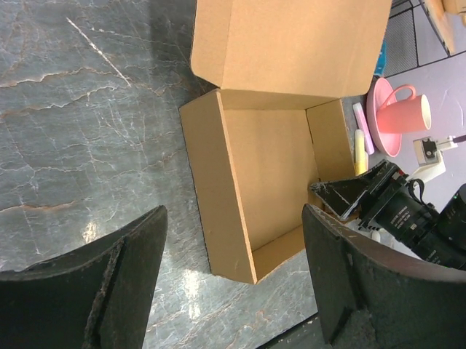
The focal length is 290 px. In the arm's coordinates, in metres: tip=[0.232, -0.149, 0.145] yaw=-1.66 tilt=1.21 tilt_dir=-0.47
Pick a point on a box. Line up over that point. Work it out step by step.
Box: at (266, 136)
Where the gripper would land: (122, 216)
Gap right in the picture ≈ 0.189 m
Gap up in the picture ≈ 0.113 m
Picture right, in the arm's axes = (cos(yaw), sin(yaw)) = (cos(-1.66), sin(-1.66)) = (-0.089, -0.996)
Picture up, in the arm's axes = (-sin(yaw), cos(yaw)) = (0.996, -0.089)
Move = gap right × picture right + gap up × picture up = 0.189 × (-0.089, -0.996) + 0.113 × (0.996, -0.089) = (0.096, -0.198) m
Goal = tip + move = (0.232, -0.149) + (0.096, -0.198) = (0.328, -0.347) m
Distance to move = √(0.096² + (-0.198)²) = 0.220 m
Already lined up (within 0.02 m)? 0.220 ≥ 0.02, so no
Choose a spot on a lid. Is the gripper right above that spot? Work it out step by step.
Lid: at (304, 47)
Where the gripper would land: (122, 216)
Gap right in the picture ≈ 0.151 m
Gap up in the picture ≈ 0.187 m
Picture right, in the arm's axes = (cos(yaw), sin(yaw)) = (cos(-1.66), sin(-1.66)) = (-0.089, -0.996)
Picture up, in the arm's axes = (-sin(yaw), cos(yaw)) = (0.996, -0.089)
Move = gap right × picture right + gap up × picture up = 0.151 × (-0.089, -0.996) + 0.187 × (0.996, -0.089) = (0.173, -0.167) m
Goal = tip + move = (0.232, -0.149) + (0.173, -0.167) = (0.405, -0.316) m
Distance to move = √(0.173² + (-0.167)²) = 0.240 m
Lined up (within 0.02 m)? 0.240 ≥ 0.02, so no
